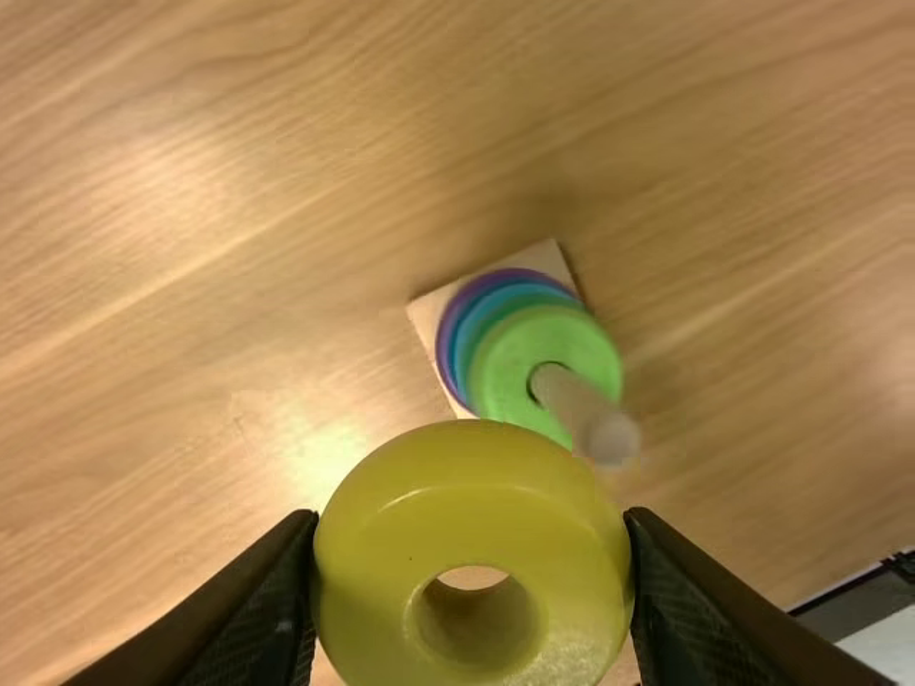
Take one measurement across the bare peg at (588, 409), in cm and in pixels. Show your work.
Physical size: about 1.3 cm
Endpoints: (565, 429), (605, 396)
Apparent size = sqrt((605 - 565)^2 + (429 - 396)^2) = 52 px
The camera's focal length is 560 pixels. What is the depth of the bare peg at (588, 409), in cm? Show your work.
Depth = focal length * physical size / apparent size = 560 * 1.3 / 52 = 14.0 cm
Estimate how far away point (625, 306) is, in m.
0.311
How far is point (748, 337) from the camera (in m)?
0.317
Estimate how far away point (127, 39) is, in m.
0.281
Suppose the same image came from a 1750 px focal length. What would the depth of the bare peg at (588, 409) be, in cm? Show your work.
Depth = focal length * physical size / apparent size = 1750 * 1.3 / 52 = 43.8 cm
